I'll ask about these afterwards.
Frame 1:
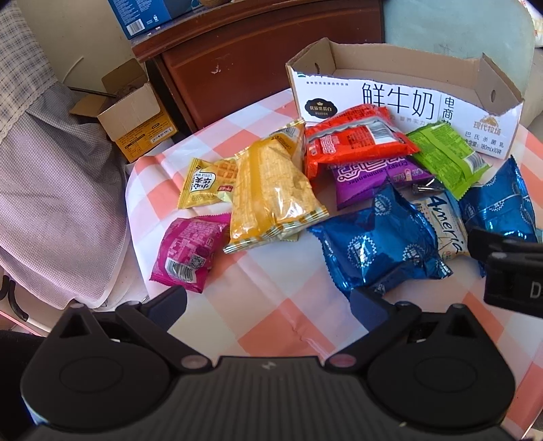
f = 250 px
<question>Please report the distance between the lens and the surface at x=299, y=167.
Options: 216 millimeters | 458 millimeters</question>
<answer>216 millimeters</answer>
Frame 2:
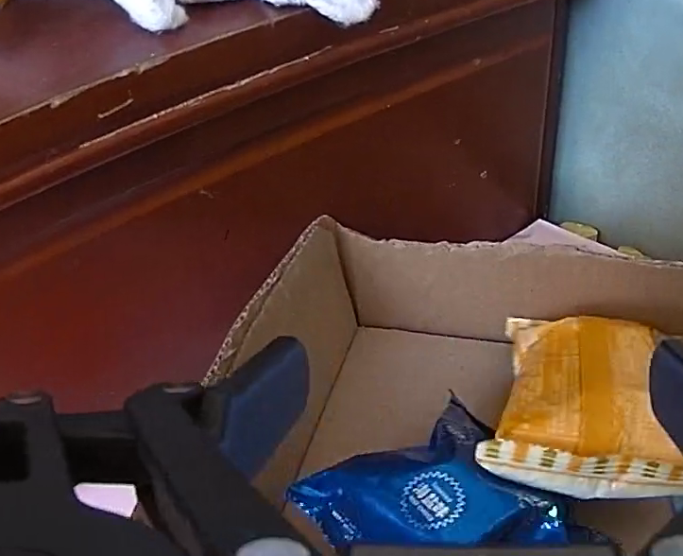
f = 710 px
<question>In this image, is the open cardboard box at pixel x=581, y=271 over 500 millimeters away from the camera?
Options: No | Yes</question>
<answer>No</answer>
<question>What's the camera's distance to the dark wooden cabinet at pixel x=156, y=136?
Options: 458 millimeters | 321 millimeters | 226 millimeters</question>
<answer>226 millimeters</answer>
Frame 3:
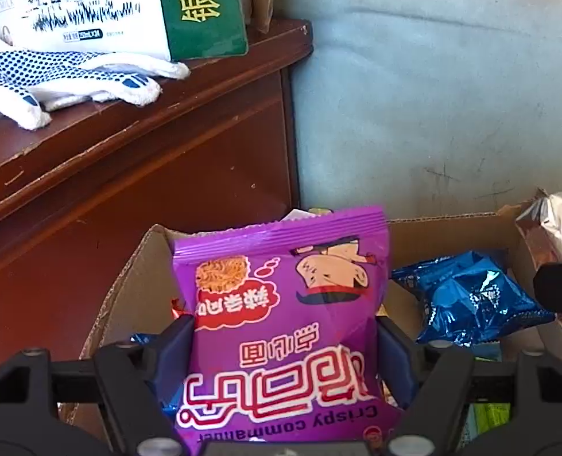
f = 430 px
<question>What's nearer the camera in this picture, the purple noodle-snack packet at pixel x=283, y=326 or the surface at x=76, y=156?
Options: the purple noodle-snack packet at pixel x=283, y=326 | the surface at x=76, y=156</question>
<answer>the purple noodle-snack packet at pixel x=283, y=326</answer>
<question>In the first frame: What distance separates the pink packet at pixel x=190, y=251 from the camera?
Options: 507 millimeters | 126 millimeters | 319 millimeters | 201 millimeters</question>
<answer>201 millimeters</answer>
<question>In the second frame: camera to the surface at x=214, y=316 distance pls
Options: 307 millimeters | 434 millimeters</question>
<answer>307 millimeters</answer>
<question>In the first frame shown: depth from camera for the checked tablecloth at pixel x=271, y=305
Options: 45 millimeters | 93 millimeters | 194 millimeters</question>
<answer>194 millimeters</answer>
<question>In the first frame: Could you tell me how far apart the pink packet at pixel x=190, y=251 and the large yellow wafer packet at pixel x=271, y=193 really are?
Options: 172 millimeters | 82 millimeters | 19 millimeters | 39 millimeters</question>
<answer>82 millimeters</answer>
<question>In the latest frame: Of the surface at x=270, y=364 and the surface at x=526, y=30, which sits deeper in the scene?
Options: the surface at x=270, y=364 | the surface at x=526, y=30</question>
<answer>the surface at x=526, y=30</answer>
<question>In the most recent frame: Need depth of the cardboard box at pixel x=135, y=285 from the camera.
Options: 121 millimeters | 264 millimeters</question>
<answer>264 millimeters</answer>
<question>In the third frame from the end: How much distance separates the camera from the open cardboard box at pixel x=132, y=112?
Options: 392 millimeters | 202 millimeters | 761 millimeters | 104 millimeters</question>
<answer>392 millimeters</answer>
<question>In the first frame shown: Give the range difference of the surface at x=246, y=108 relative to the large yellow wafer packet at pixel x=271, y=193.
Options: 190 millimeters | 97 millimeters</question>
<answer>190 millimeters</answer>
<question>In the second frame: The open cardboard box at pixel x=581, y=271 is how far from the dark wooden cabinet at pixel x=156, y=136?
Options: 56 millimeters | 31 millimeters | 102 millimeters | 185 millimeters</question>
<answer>185 millimeters</answer>
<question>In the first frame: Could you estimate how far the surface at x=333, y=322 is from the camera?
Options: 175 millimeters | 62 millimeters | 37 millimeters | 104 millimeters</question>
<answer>175 millimeters</answer>
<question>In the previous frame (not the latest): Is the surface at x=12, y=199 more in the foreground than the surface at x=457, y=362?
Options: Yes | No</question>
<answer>Yes</answer>
